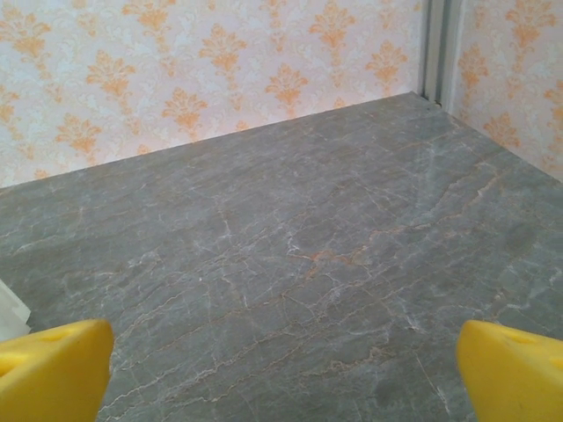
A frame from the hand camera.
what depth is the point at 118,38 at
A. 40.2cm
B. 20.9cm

A

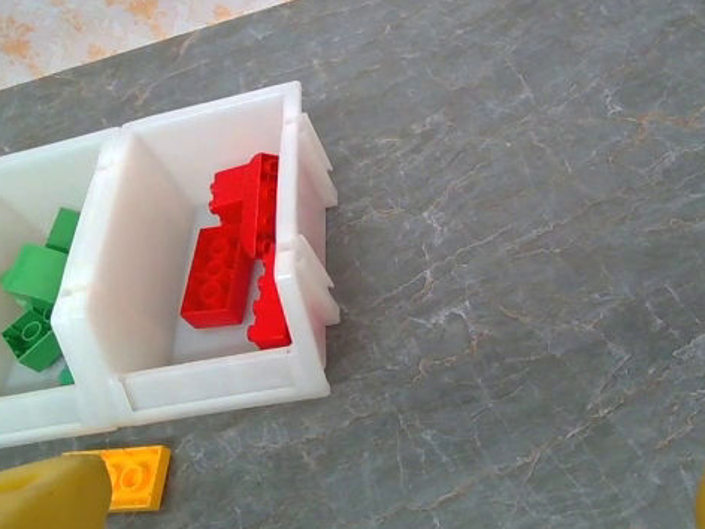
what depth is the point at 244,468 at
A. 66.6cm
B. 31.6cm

B

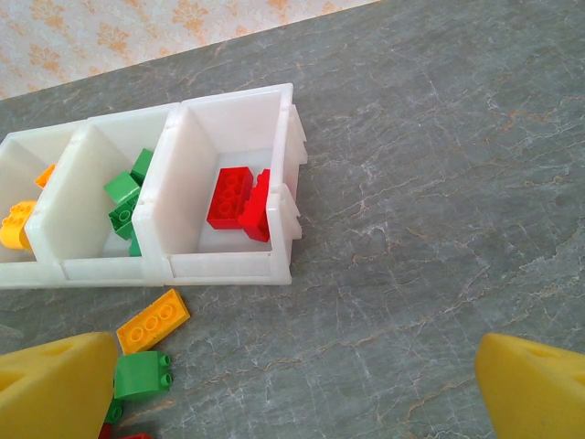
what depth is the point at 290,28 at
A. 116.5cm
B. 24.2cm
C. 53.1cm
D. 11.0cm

C

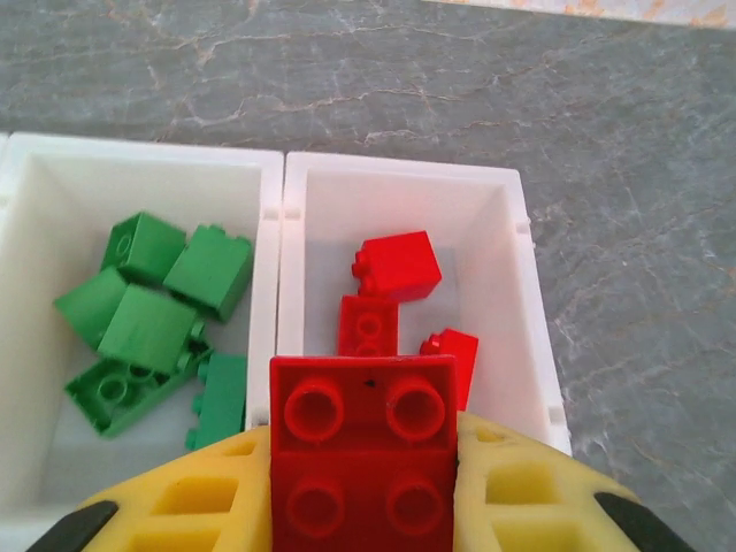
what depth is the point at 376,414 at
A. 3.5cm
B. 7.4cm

B

